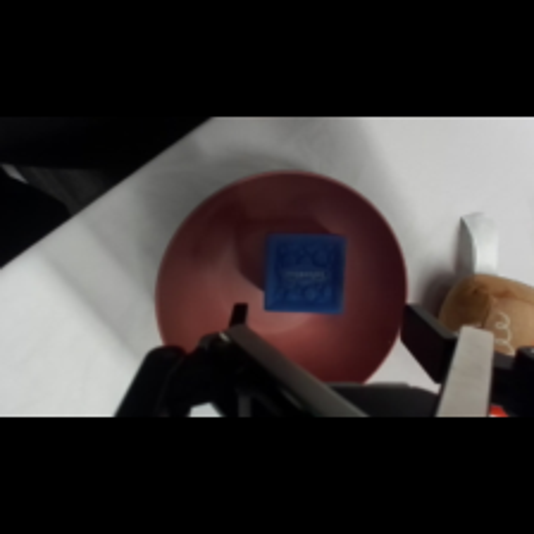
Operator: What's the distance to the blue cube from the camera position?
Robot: 18.6 centimetres.
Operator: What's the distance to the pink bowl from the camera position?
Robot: 23.1 centimetres.
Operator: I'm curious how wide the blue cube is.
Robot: 5.0 centimetres.
